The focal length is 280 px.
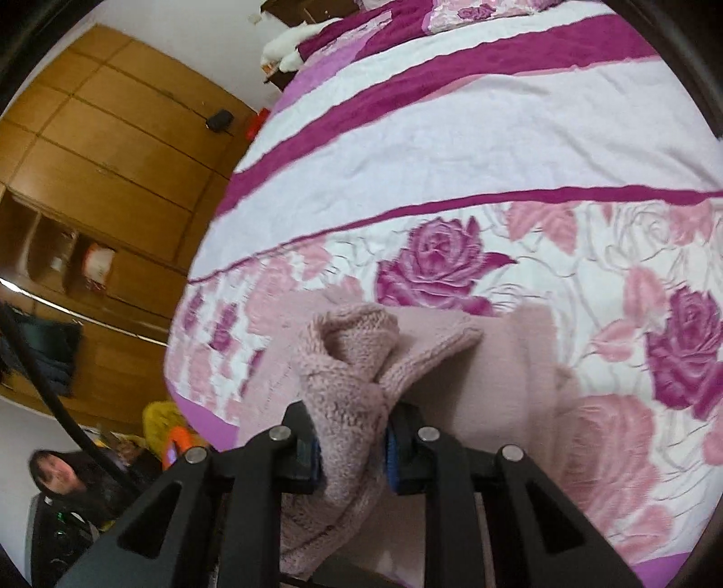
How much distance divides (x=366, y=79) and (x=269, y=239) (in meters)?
0.418

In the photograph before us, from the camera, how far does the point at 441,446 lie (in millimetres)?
70

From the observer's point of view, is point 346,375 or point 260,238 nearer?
point 346,375

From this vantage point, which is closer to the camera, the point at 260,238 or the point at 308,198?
the point at 308,198

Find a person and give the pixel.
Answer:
(59, 475)

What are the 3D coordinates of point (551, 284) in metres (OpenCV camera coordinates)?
(0.138, -0.018, 0.151)

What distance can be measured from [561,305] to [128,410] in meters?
2.529

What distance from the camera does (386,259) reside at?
0.257m

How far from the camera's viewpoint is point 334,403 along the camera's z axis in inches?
3.05

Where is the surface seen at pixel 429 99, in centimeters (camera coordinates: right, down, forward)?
(10.9, -28.6, 28.3)

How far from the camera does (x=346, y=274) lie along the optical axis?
0.286 m

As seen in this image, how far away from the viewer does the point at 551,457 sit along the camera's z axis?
0.365 ft

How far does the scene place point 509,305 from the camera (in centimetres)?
16.8

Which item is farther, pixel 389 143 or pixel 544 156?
pixel 389 143

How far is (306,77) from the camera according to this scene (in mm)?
807

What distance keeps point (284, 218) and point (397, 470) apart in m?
0.413

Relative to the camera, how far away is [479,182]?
8.39 inches

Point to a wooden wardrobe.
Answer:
(91, 181)

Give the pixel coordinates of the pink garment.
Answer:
(357,362)

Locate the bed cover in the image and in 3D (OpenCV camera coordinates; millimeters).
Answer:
[452, 136], at (113, -190, 244)

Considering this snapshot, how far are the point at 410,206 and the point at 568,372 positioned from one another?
20.6cm
